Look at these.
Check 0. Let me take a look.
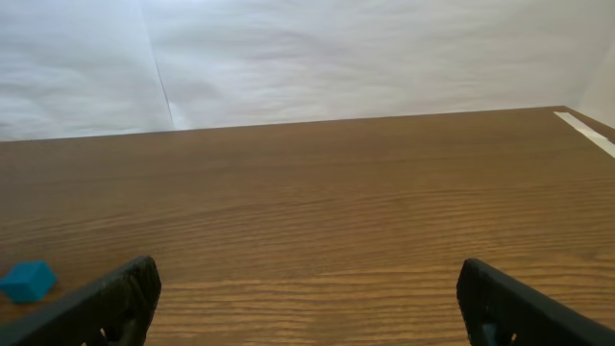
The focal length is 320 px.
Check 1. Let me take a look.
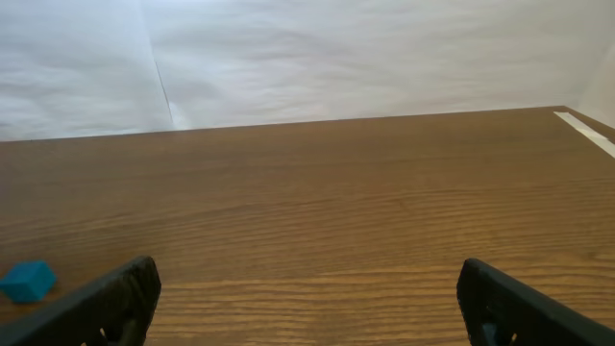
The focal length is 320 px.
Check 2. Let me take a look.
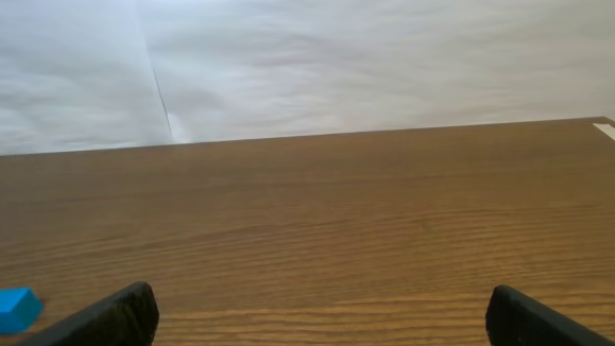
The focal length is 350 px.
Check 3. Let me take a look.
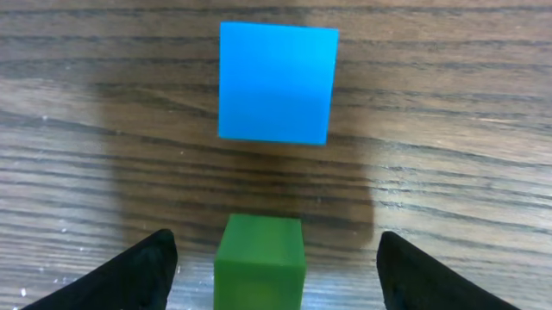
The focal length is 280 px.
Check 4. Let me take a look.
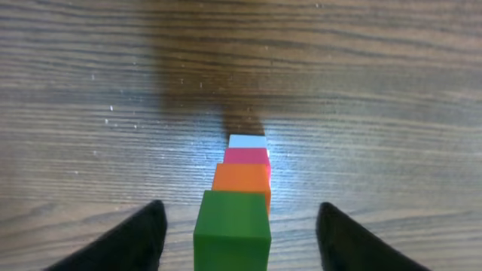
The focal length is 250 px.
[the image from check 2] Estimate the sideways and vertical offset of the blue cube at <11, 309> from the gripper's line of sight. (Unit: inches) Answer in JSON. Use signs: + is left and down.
{"left_in": 10, "down_in": 6}

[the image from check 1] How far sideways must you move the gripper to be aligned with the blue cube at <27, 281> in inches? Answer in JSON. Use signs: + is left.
{"left_in": 10}

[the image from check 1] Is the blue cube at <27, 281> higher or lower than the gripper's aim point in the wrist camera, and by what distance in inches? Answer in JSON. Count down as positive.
{"down_in": 6}

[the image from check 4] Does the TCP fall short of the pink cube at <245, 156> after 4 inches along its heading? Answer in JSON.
{"result": false}

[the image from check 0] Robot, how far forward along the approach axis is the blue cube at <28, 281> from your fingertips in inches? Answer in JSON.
{"result_in": 5}

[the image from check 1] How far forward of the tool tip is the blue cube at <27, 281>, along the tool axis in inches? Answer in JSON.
{"result_in": 5}

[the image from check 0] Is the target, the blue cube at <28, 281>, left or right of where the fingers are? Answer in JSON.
{"result": "left"}

